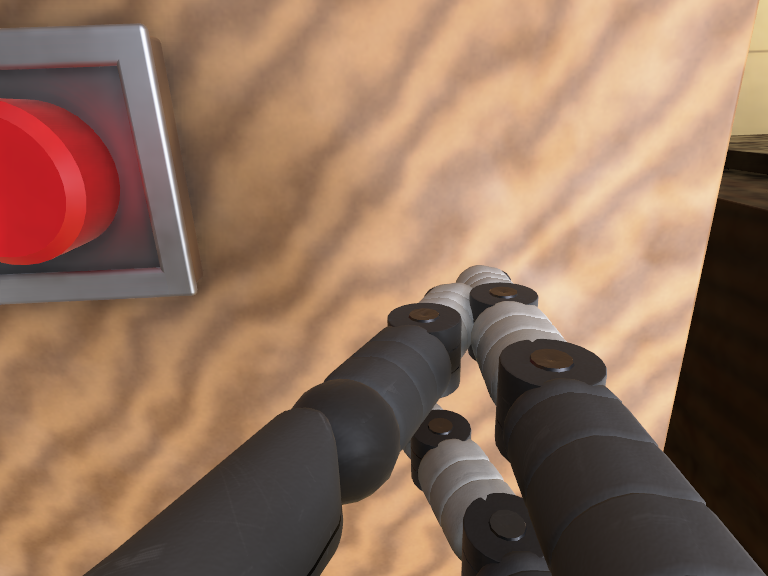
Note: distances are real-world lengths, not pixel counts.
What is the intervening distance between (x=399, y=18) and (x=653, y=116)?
0.104 meters

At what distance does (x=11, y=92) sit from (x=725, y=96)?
25.7cm

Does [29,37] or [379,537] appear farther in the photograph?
[379,537]

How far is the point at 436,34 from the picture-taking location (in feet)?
0.553

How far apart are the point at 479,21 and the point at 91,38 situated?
130mm

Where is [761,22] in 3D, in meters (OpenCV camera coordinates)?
(0.720, -0.506, 0.892)

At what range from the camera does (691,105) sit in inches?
7.08

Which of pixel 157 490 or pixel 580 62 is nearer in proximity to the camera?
pixel 580 62

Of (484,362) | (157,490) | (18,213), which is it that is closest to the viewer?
(484,362)

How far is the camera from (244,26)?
0.166m

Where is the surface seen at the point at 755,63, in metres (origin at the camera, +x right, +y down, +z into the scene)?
(0.728, -0.440, 0.917)

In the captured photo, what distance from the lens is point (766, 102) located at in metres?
0.943

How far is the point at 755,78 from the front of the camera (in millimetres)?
927

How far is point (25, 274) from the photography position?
17.7cm

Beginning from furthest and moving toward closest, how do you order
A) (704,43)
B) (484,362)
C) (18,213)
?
(704,43)
(18,213)
(484,362)

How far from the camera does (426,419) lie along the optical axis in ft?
0.418

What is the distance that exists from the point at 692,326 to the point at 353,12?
21.41 inches

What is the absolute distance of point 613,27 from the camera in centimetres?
17.0

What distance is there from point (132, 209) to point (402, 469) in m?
0.171

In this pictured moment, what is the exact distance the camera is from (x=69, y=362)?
210 mm

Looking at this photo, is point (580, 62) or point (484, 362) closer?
point (484, 362)

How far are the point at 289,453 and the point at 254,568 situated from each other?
0.046ft

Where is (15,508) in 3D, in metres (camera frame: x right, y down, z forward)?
(-0.187, 0.112, 0.237)
